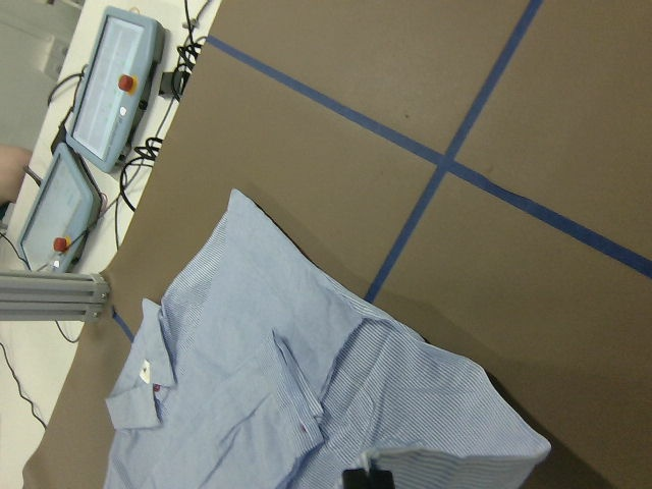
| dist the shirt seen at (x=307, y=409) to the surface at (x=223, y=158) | 0.311 metres. |
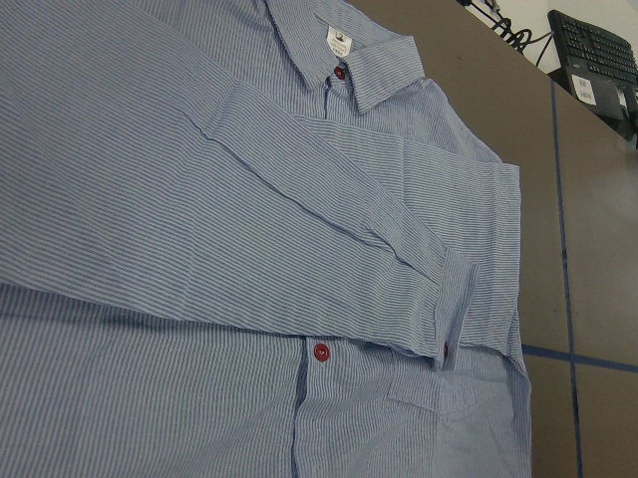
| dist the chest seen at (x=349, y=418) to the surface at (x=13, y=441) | 0.210 metres. |
